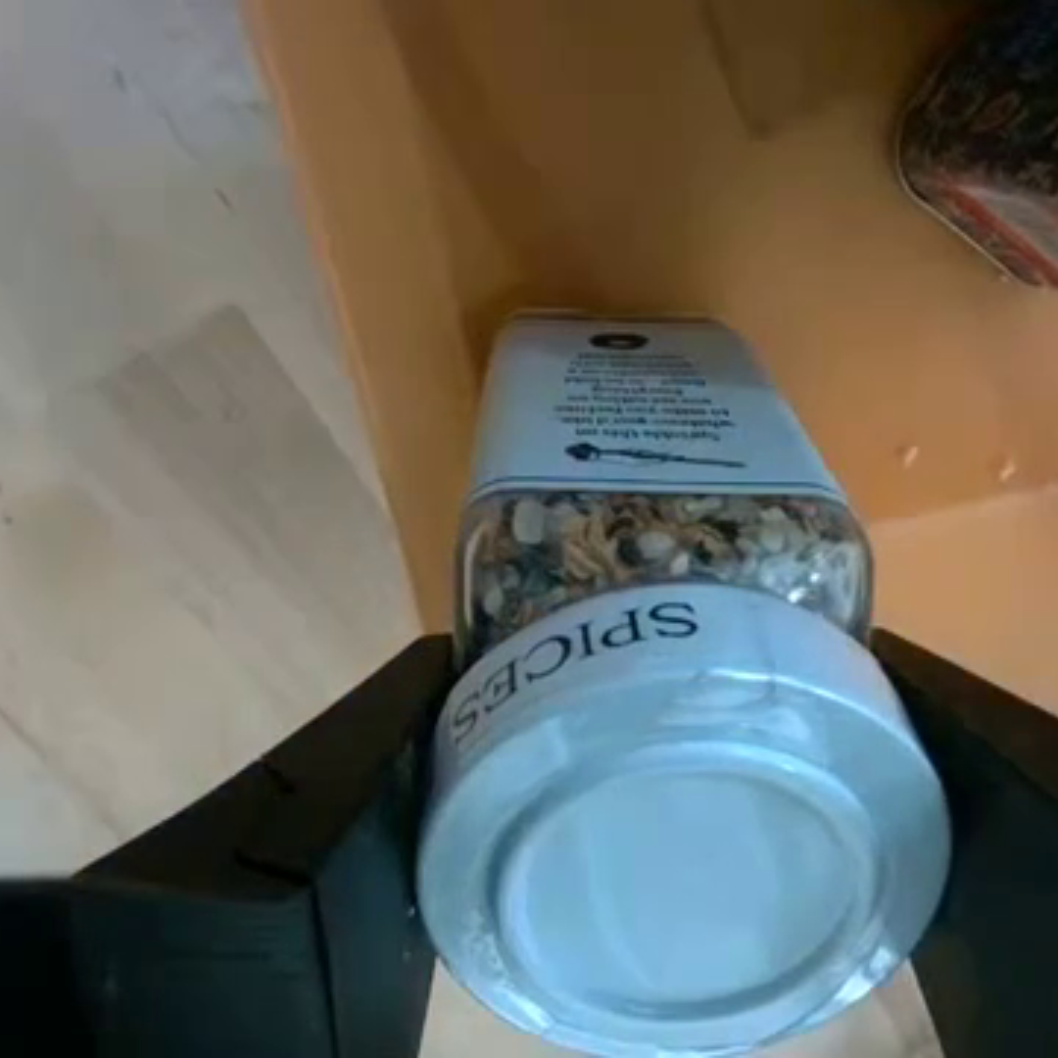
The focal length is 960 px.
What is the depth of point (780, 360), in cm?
17.6
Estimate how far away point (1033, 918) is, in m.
0.069
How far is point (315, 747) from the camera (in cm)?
7.7
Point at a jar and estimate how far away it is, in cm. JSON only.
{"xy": [683, 853], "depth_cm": 7.9}
